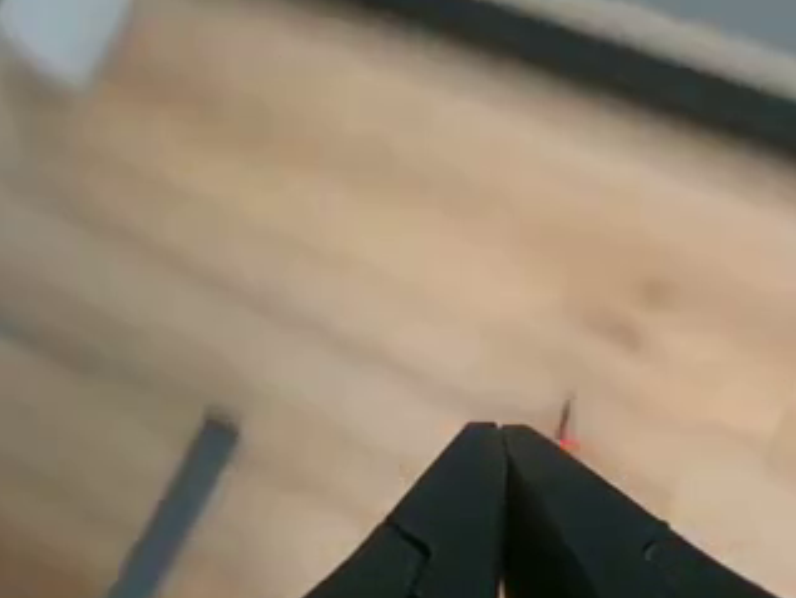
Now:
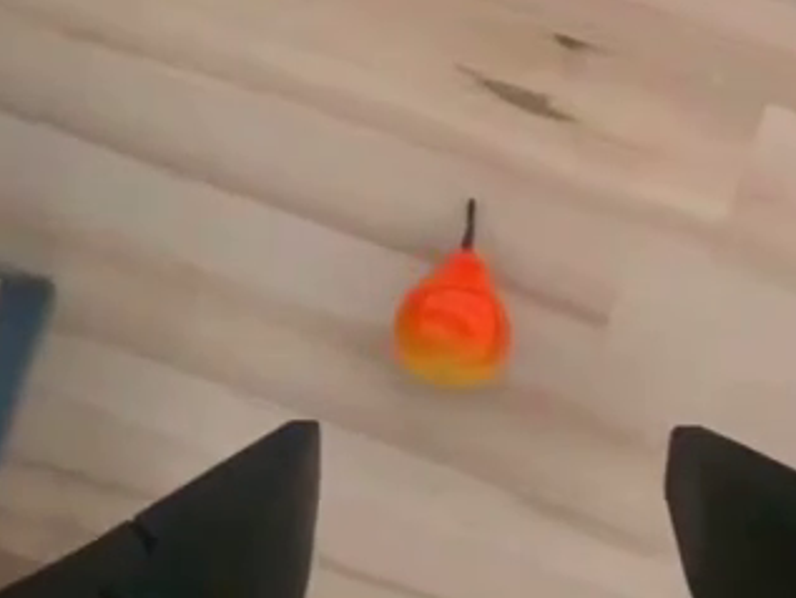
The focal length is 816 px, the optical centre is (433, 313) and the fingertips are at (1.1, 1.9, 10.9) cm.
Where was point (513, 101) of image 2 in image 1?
[604, 330]
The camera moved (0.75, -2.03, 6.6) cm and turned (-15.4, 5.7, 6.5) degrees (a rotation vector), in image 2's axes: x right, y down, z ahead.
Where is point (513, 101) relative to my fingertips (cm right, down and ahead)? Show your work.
Same point in image 1: (604, 330)
Lens distortion: small
With the camera's turn undone = (604, 330) rotated by (15.4, -5.7, -6.5) degrees = (513, 93)
Parallax in y = 93 - 101 = -8 px, too small to triangulate
Estimated depth ≈ 22.2 cm
Right of the camera = (x - centre x) × depth / focal length = (513 - 433) × 22.2 / 816 = 2.2 cm
Down from the camera = (y - centre y) × depth / focal length = (101 - 313) × 22.2 / 816 = -5.8 cm
From the fingertips = (right, down, depth) - fingertips = (2.2, -5.8, 22.2) - (1.1, 1.9, 10.9) = (1.1, -7.7, 11.3) cm
Between the fingers? no
